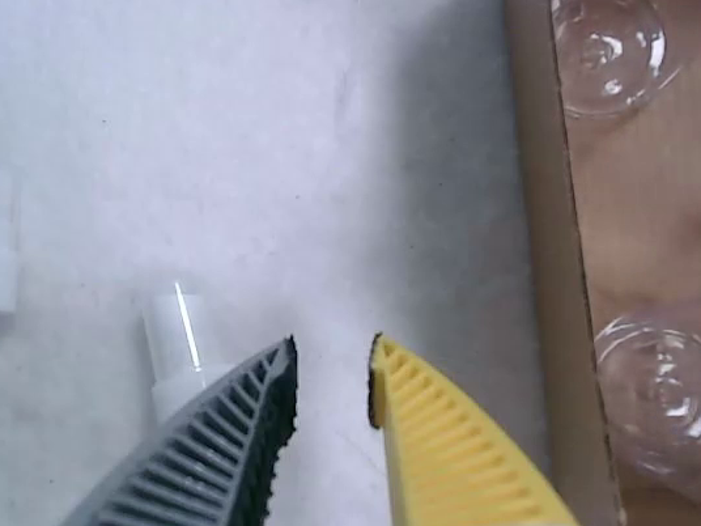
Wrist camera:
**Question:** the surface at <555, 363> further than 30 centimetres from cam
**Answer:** No

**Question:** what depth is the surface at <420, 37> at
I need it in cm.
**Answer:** 17.7 centimetres

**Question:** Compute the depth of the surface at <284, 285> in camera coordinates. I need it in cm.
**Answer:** 16.7 centimetres

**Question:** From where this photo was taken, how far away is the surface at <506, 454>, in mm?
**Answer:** 93 millimetres

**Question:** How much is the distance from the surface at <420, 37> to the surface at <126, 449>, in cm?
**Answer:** 14.5 centimetres

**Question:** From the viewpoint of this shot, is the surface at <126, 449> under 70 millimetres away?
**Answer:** No

